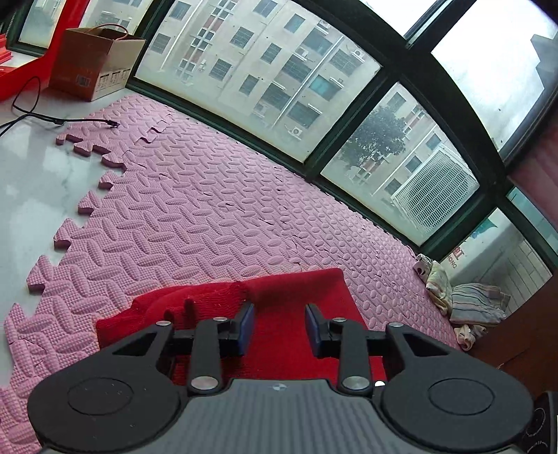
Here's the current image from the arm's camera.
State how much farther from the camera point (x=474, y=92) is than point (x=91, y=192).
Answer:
272 millimeters
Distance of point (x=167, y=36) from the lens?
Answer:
451 millimeters
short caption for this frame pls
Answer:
Gripper over red cloth on pink mat
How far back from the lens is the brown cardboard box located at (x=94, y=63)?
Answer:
309 millimeters
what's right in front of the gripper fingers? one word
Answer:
Cloth
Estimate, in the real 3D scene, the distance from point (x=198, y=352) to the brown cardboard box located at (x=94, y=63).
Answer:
568 millimeters
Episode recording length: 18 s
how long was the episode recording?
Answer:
18 s
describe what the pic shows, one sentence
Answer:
A black two-fingered gripper is in front of a red cloth on a pink interlocking foam mat, with large dark-framed windows looking out on buildings behind.
